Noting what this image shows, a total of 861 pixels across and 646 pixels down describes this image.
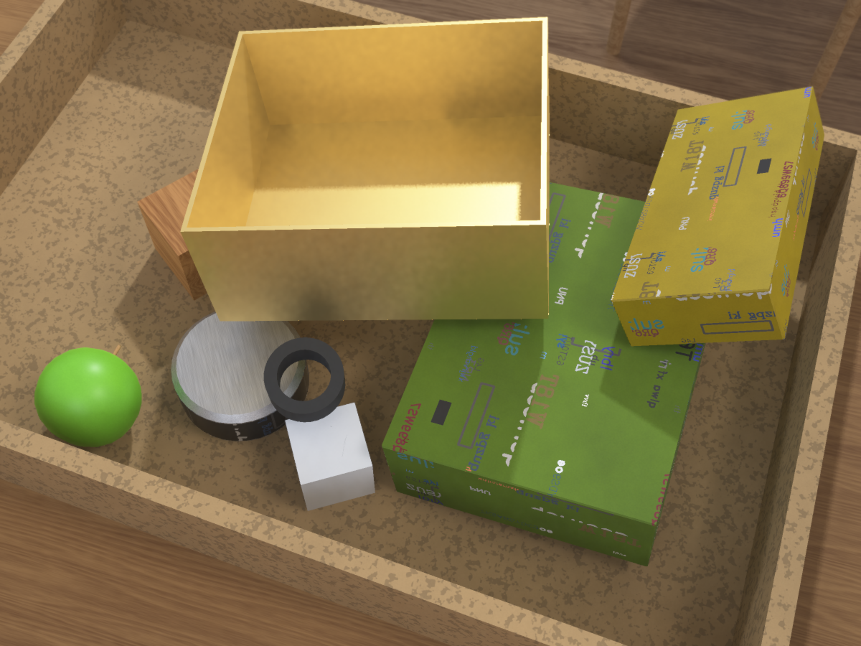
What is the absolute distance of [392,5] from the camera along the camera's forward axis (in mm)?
2073

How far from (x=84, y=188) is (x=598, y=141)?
0.385 m

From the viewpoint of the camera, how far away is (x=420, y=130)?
715mm

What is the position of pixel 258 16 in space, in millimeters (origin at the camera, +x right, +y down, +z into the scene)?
(-132, -236, 795)

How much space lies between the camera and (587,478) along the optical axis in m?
0.568

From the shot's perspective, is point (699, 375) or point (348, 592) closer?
point (348, 592)

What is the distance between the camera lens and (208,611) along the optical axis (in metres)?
0.610

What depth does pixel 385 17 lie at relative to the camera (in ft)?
2.484

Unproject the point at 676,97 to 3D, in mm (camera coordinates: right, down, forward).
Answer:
(172, -157, 720)

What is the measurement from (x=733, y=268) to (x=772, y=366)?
0.158 metres

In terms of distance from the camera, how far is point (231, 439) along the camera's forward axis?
0.656 m

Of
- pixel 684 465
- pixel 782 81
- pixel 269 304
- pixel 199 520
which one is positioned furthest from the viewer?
pixel 782 81

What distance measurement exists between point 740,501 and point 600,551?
0.337 ft

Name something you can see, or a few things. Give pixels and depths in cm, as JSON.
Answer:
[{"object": "bin", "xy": [378, 163], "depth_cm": 69.9}, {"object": "can", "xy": [234, 376], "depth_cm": 64.7}]

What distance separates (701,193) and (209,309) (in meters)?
0.336

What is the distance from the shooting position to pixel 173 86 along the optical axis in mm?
817

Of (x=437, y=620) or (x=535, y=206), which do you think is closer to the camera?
(x=437, y=620)

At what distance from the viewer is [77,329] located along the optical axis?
0.704 m
